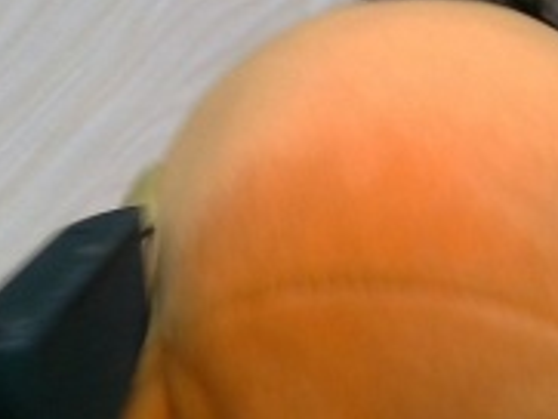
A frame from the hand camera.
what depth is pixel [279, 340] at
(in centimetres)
8 centimetres

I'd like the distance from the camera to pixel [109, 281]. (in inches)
3 inches

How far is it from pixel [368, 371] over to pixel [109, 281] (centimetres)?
3 centimetres

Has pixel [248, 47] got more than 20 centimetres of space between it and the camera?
yes

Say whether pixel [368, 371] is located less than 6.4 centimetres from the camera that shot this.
no

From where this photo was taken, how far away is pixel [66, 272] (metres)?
0.08 metres

